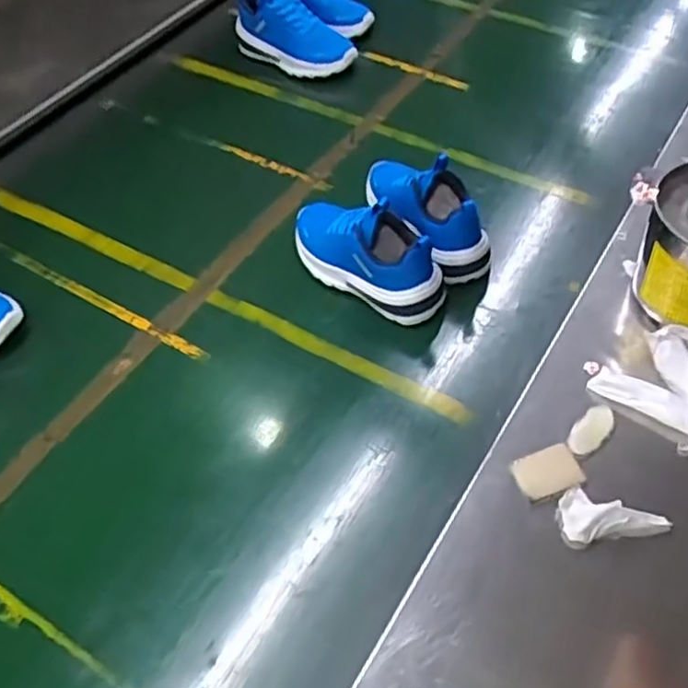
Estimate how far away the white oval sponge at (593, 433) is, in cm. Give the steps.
Edge pixels: (611, 409), (571, 451)
Physical span across the line of sight ≈ 5.1 cm
Span in pixels = sqrt((611 - 571)^2 + (451 - 409)^2) = 58 px
Focal length ≈ 690 px
Depth = focal length * physical span / span in pixels = 690 * 5.1 / 58 = 60.7 cm
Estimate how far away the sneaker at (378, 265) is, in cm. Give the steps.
Edge pixels: (296, 214), (446, 296)
Physical span across the line of sight ≈ 17.9 cm
Span in pixels = sqrt((446 - 296)^2 + (296 - 214)^2) = 171 px
Depth = focal length * physical span / span in pixels = 690 * 17.9 / 171 = 72.2 cm
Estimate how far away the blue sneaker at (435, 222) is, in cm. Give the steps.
Edge pixels: (392, 160), (462, 284)
Physical span across the line of sight ≈ 15.6 cm
Span in pixels = sqrt((462 - 392)^2 + (284 - 160)^2) = 142 px
Depth = focal length * physical span / span in pixels = 690 * 15.6 / 142 = 75.8 cm
